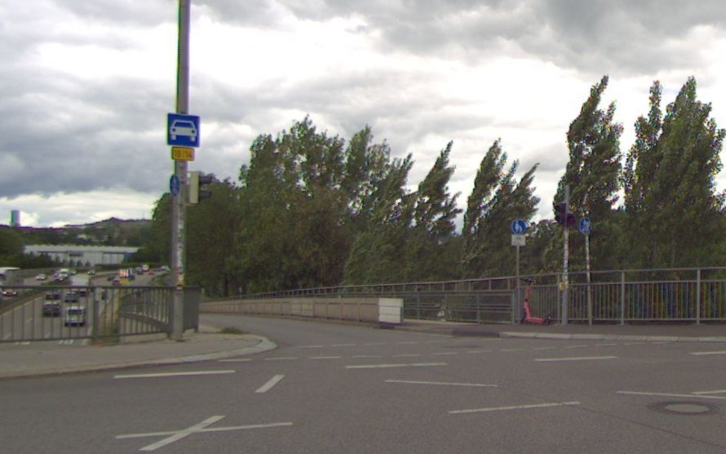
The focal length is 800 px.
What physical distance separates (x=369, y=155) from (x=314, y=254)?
89.0ft

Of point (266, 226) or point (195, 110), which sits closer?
point (195, 110)

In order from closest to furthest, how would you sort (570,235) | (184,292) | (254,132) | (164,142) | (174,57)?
(164,142)
(184,292)
(174,57)
(570,235)
(254,132)

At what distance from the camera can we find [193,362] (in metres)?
12.5

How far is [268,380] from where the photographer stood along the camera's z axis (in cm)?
1034

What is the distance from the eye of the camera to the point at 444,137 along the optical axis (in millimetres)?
36019

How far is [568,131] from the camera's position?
24.2 m

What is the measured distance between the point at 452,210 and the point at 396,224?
14.7 feet

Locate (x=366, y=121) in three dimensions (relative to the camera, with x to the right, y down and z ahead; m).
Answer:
(0.51, -9.49, 76.71)

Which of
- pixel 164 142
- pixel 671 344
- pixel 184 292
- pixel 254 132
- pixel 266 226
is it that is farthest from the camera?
pixel 254 132

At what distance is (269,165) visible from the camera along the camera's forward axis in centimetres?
7388

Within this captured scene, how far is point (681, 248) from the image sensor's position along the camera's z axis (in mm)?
19053

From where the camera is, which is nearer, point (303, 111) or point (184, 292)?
point (184, 292)

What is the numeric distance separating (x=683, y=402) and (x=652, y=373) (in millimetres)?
2208

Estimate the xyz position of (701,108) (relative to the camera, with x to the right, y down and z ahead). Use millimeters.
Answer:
(8738, -2993, 19759)

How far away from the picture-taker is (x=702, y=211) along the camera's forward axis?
18909mm

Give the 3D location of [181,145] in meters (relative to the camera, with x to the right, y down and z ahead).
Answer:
(-3.38, -1.48, 16.43)

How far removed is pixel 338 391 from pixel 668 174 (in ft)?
42.4

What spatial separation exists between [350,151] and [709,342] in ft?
212

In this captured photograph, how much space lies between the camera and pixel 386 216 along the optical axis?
1583 inches

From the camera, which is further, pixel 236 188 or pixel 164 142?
pixel 236 188

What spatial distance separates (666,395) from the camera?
27.6ft

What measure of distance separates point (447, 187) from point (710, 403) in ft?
91.1
